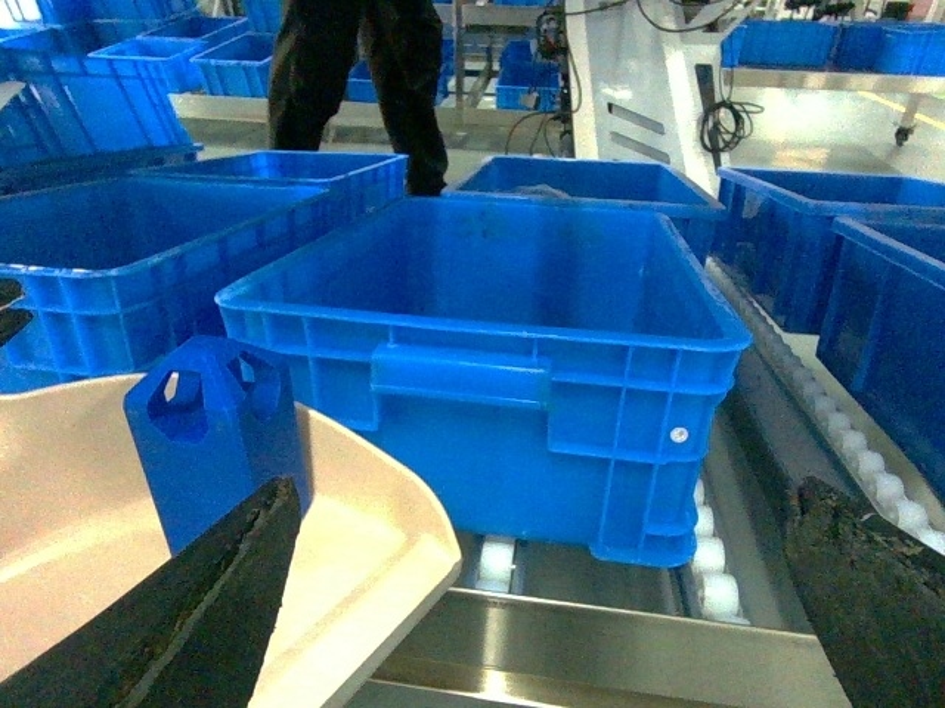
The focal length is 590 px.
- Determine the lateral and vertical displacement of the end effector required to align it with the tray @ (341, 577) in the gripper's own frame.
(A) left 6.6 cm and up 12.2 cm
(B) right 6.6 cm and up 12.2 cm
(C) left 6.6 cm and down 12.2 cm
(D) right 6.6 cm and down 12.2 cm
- (C)
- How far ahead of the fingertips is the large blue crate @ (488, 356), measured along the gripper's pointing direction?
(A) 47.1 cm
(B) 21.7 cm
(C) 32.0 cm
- (B)
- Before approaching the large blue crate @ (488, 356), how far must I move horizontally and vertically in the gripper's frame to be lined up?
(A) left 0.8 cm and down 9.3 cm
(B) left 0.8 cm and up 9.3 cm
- (A)
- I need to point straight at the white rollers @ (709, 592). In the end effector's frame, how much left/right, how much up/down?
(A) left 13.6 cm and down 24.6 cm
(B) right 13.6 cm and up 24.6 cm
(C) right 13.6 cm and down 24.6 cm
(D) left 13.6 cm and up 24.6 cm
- (C)
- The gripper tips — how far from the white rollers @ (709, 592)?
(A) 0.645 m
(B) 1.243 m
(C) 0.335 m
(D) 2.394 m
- (C)
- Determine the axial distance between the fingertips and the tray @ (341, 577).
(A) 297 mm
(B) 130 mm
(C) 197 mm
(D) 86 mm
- (D)
